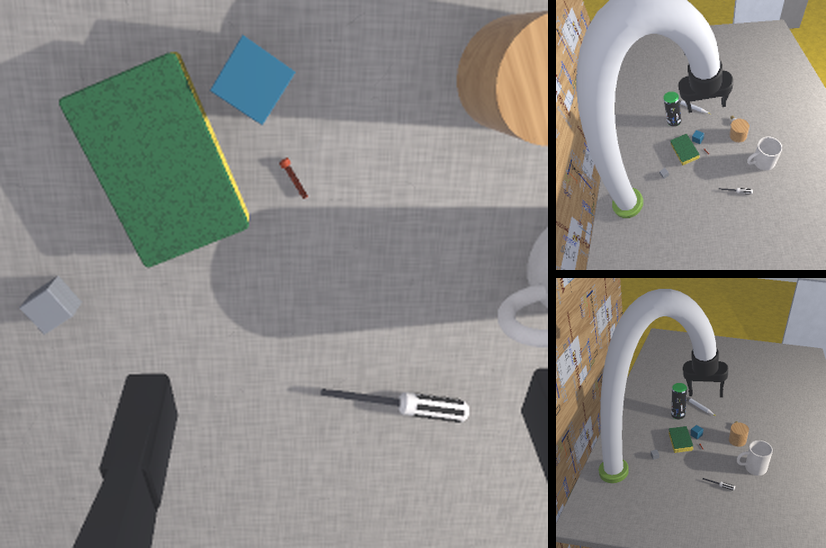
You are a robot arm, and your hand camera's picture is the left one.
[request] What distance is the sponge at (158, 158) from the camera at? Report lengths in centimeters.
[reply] 31.2
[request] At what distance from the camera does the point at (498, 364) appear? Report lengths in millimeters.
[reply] 397
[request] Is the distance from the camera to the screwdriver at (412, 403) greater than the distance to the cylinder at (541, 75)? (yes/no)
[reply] yes
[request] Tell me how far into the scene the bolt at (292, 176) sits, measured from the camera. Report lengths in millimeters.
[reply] 339
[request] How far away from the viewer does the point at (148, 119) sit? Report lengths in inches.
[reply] 12.0
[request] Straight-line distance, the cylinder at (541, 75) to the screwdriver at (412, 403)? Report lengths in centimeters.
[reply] 21.6
